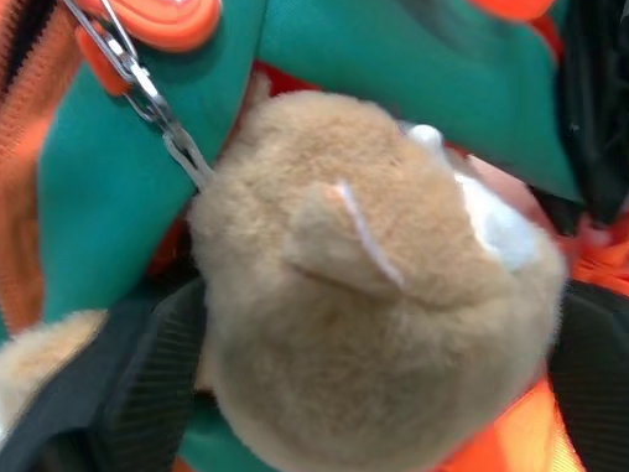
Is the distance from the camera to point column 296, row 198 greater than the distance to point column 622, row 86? Nope.
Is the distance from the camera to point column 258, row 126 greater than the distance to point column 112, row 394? Yep.
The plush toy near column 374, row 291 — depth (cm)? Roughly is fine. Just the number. 7
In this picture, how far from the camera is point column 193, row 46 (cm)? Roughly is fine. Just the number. 8
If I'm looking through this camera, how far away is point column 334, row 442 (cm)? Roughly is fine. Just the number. 8
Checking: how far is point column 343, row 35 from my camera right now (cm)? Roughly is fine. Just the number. 9
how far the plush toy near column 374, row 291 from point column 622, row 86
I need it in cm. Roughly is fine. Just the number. 9
